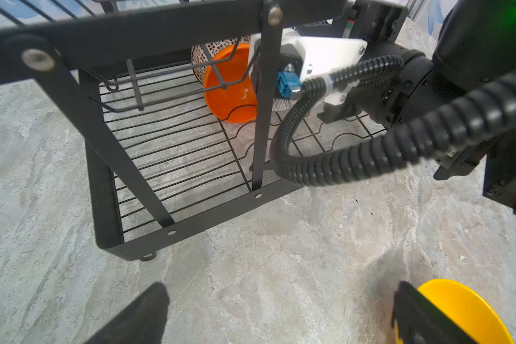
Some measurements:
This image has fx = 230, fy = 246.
The forward distance from the fingertips along the tool axis to the dish rack near 165,168 is twenty-three centimetres.
Measured left/right from the fingertips, the dish rack near 165,168 sits sixteen centimetres left.
